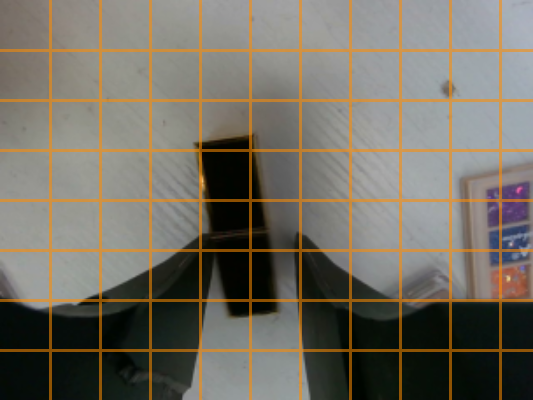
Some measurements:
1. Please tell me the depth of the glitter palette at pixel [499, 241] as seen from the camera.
About 5.6in
